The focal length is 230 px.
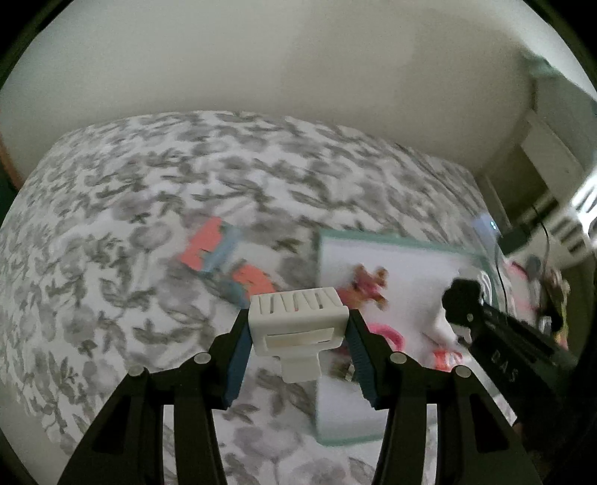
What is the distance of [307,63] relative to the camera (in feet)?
1.139

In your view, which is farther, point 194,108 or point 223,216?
point 194,108

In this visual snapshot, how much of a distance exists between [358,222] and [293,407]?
0.249 metres

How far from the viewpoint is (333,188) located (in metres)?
0.327

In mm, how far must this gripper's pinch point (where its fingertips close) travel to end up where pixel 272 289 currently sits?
106

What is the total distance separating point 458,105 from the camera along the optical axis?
1.170ft

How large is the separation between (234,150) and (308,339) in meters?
0.345

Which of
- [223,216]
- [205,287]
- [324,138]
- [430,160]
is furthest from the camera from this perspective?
[430,160]

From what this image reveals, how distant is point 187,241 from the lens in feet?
0.870

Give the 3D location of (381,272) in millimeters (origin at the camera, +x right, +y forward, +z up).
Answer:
(90, 233, -17)

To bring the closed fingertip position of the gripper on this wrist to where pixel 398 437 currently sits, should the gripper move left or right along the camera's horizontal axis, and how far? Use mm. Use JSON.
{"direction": "right", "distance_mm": 26}

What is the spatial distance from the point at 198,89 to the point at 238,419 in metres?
0.607

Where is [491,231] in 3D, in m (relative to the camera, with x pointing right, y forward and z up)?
(0.379, 0.327, 0.048)

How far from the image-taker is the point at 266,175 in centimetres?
32.8

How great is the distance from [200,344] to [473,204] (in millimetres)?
569

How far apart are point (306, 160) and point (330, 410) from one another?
35.8 cm

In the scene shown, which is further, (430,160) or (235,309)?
(430,160)

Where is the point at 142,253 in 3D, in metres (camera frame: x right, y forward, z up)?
(-0.200, 0.247, 0.004)

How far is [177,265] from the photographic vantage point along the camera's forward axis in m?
0.249

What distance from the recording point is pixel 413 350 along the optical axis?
0.235 meters

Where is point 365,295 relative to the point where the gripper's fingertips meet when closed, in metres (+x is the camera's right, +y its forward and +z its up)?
(0.070, 0.095, -0.005)

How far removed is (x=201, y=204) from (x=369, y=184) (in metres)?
0.259

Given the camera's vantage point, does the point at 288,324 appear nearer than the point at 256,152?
Yes

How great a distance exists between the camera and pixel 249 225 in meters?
0.286

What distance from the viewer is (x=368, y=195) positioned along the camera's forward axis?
13.10 inches

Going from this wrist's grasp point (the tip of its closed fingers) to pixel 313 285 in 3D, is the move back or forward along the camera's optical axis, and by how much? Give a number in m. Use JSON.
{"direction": "forward", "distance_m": 0.131}

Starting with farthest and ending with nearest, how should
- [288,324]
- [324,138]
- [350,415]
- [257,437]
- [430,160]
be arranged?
[430,160] → [324,138] → [350,415] → [257,437] → [288,324]
